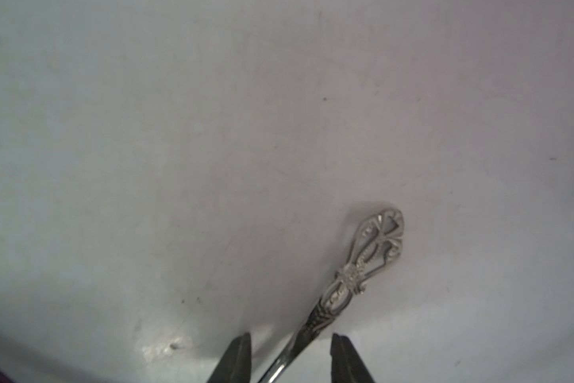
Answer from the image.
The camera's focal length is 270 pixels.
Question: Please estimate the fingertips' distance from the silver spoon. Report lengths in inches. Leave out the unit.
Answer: 1.9

